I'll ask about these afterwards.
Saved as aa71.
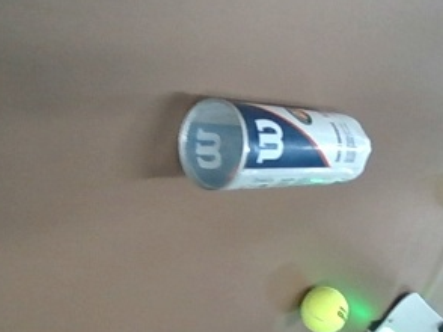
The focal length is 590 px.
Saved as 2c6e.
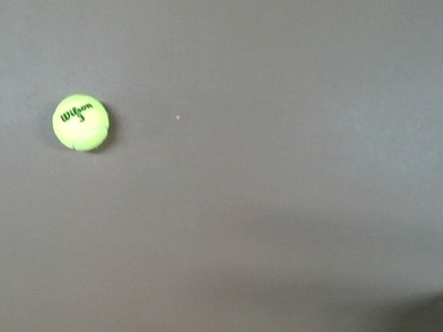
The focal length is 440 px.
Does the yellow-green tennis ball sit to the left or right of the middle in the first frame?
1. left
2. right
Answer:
2.
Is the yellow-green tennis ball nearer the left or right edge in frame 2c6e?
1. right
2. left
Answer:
2.
